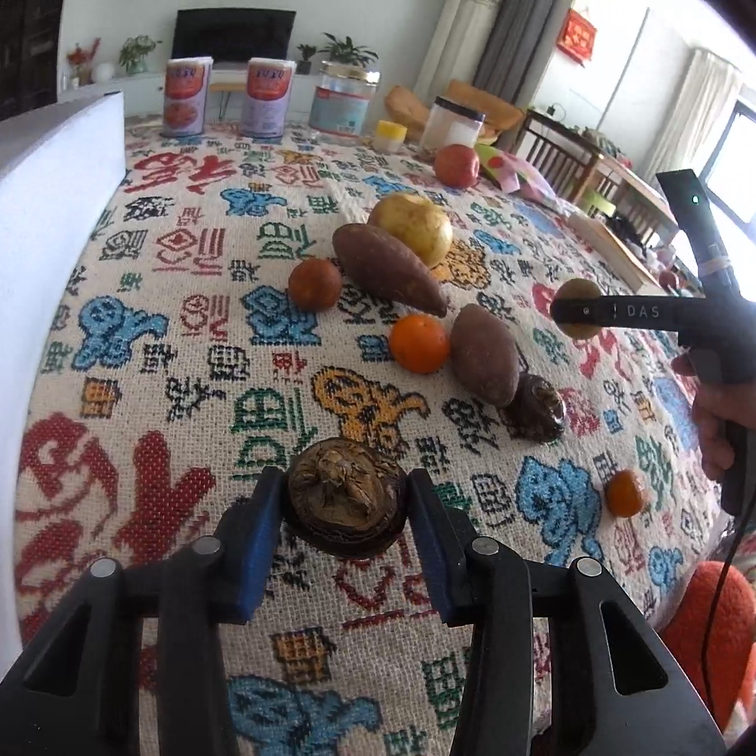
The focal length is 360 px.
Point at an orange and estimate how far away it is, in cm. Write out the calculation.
Location: (420, 345)
Edge pixels: (398, 321), (441, 364)
Apparent span = sqrt((441 - 398)**2 + (364 - 321)**2) = 61 px
Physical span ~ 3.4 cm
Distance = focal length * physical span / apparent span = 360 * 3.4 / 61 = 20.1 cm
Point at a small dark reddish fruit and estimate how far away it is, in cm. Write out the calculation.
Location: (313, 289)
Edge pixels: (311, 311), (318, 258)
Apparent span = sqrt((318 - 311)**2 + (311 - 258)**2) = 53 px
Physical span ~ 3.1 cm
Distance = focal length * physical span / apparent span = 360 * 3.1 / 53 = 21.1 cm
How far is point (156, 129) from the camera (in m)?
0.40
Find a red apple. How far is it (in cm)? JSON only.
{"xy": [456, 161], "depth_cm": 39.6}
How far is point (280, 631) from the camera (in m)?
0.11
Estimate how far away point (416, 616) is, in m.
0.13
